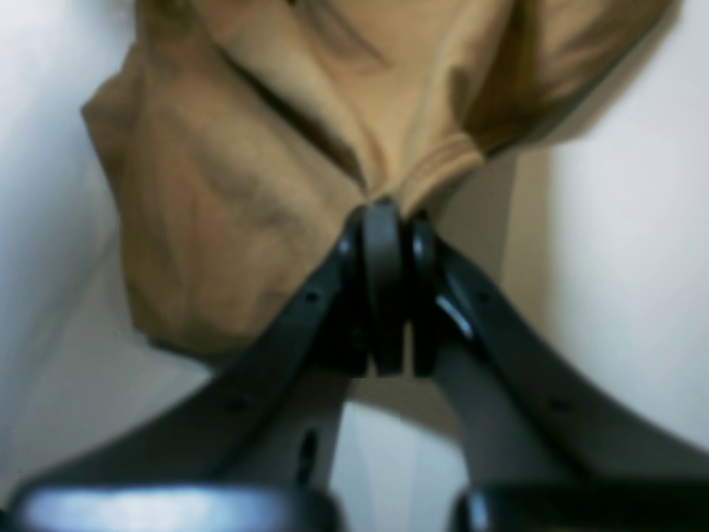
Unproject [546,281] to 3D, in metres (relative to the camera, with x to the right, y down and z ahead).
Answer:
(0.079, 0.006, 0.159)

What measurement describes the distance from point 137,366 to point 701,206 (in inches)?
10.49

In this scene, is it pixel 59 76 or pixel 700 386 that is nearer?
pixel 700 386

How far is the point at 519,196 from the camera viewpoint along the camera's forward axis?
172 millimetres

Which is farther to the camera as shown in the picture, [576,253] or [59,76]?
[59,76]

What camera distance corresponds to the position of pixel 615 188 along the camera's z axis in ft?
0.53

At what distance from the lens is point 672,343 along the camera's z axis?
0.456ft

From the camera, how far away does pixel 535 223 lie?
16.7 centimetres

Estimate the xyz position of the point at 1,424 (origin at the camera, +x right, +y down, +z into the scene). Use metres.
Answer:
(-0.181, 0.082, 0.229)

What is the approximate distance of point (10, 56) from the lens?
29.8 centimetres

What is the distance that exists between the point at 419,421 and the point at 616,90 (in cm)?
17.1

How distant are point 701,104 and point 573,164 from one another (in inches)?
2.35

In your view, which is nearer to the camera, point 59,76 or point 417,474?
point 417,474

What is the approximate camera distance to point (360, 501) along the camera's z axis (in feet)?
0.52

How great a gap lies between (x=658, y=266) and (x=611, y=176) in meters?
0.04

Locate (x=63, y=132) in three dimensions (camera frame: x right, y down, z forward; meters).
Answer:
(-0.173, -0.080, 0.263)

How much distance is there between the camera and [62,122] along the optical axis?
26.5 centimetres

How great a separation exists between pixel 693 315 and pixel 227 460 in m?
0.17

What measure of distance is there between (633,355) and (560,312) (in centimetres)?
3.0

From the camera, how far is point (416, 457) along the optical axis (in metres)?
0.16

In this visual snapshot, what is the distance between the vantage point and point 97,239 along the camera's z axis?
0.784 ft
